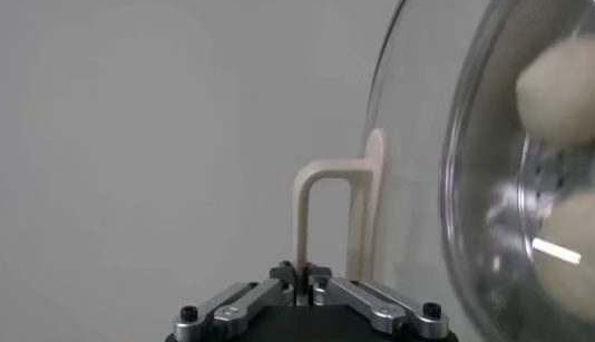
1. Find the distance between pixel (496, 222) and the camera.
Around 0.318 m.
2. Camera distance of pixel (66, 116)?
Around 0.539 m.
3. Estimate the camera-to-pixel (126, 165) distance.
Around 0.553 m.
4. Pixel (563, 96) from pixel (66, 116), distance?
Around 0.602 m.
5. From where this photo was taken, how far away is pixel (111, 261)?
Around 0.581 m.
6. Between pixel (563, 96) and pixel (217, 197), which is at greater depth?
Pixel (217, 197).
